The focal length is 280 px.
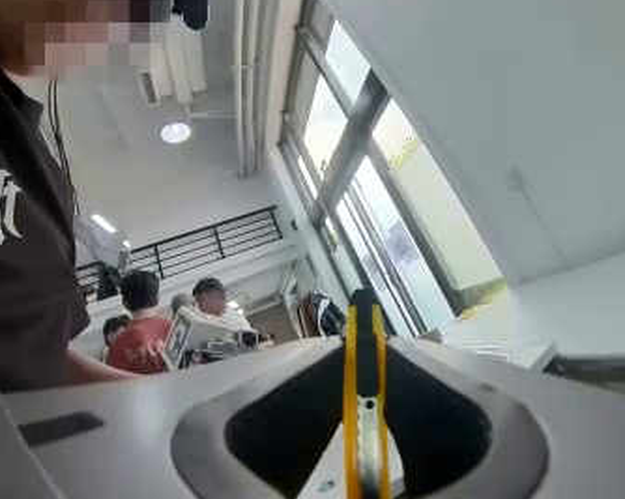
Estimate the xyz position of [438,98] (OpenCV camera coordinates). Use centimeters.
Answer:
(71.2, -86.3, 135.8)

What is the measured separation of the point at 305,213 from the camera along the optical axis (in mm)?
4892

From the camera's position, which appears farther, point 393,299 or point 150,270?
point 150,270

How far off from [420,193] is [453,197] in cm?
37.5

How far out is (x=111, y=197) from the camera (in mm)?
5430

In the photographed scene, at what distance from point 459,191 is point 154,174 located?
6104 millimetres

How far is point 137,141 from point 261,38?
353.7 cm

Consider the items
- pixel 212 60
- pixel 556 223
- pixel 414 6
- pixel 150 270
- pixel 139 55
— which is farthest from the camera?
pixel 150 270

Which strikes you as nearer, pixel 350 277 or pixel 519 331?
pixel 519 331

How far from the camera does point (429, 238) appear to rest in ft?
7.75

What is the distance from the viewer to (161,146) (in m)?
5.63

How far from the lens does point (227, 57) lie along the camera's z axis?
390.9 centimetres

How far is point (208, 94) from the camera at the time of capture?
4487 millimetres

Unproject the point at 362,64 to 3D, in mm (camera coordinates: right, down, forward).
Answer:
(442, -1808, 2365)

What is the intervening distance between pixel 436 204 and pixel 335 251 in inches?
98.49

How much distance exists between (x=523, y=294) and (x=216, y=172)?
19.684ft

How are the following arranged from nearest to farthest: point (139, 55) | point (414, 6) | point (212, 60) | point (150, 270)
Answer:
point (414, 6) < point (139, 55) < point (212, 60) < point (150, 270)

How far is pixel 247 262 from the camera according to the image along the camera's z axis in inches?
215.58

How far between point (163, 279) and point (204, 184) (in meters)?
2.10

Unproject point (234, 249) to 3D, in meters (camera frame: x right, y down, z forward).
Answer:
(-1.520, 0.018, 5.598)

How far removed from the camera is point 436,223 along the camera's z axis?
2228 mm

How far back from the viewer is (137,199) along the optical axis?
18.135 ft

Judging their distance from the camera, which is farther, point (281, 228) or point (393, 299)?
point (281, 228)
